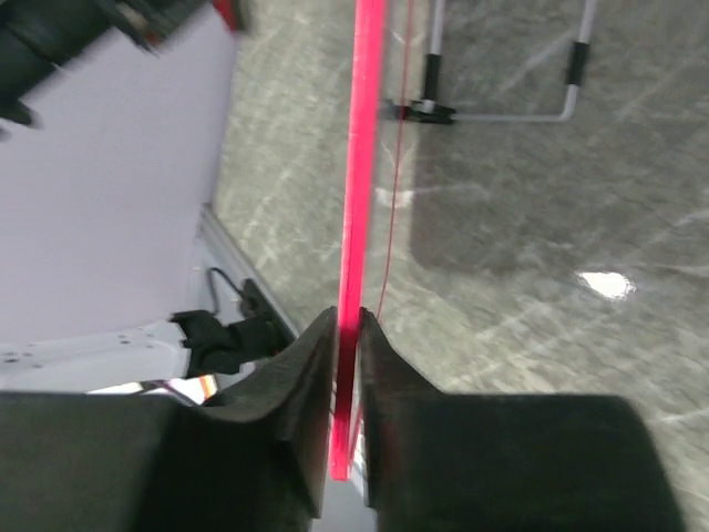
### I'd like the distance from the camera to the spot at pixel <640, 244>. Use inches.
roughly 11.1 inches

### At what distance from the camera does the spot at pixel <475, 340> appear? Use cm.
roughly 39.0 centimeters

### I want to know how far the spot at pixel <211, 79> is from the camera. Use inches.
roughly 25.9 inches

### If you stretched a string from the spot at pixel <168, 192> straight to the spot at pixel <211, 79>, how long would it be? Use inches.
roughly 8.0 inches

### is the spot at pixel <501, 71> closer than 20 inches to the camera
yes

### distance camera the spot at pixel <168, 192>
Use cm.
roughly 73.9 centimeters

